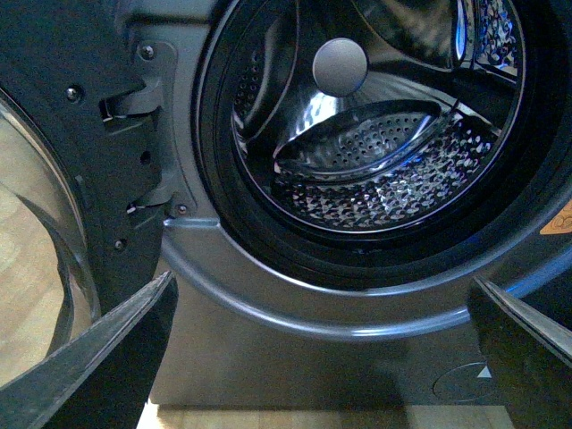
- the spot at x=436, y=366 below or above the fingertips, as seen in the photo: below
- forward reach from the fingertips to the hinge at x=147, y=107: 21.7 cm
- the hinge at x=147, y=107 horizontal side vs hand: left
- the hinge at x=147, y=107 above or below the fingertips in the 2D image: above
